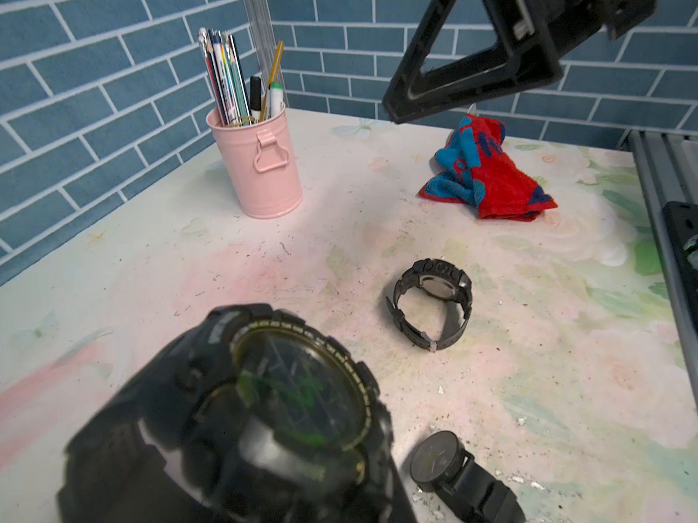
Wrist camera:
Comparing how far the table at (541, 362) and the cloth at (495, 181) are from the camera, the nearer is the table.
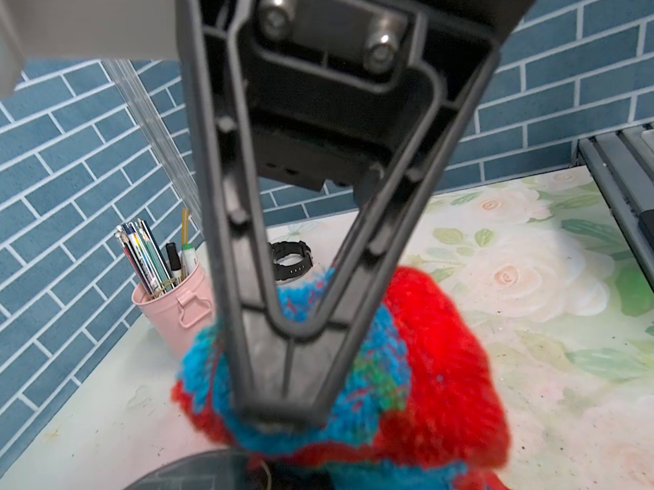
Comparing how far the spot at pixel (63, 50) and the spot at pixel (597, 141) are from the camera, the nearer is the spot at pixel (63, 50).
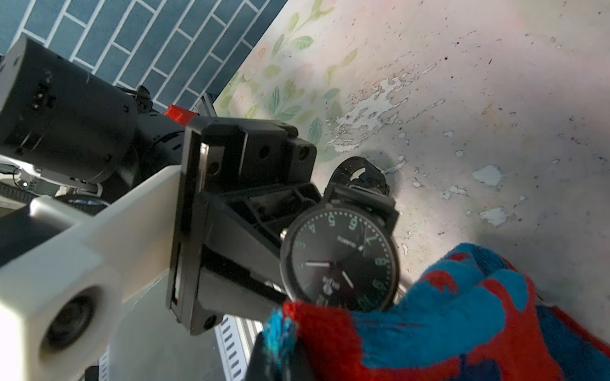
Comparing how far the dark dial at (338, 257) and the spot at pixel (120, 60) are from the camera, the nearer is the dark dial at (338, 257).
